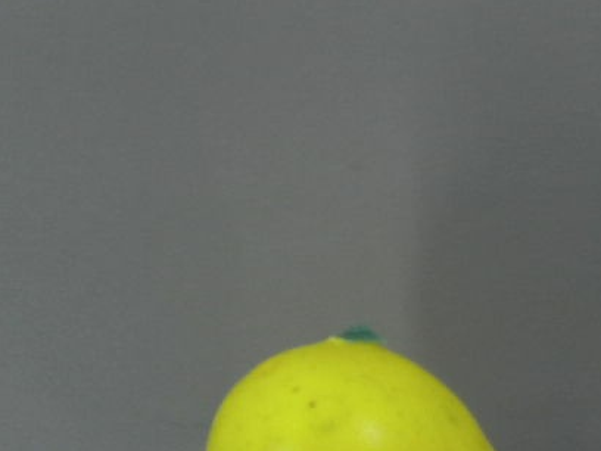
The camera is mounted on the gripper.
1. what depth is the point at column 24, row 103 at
~223mm
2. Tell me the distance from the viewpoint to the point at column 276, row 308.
~225mm
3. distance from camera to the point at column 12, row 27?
~223mm
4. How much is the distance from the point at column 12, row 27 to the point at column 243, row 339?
~126mm
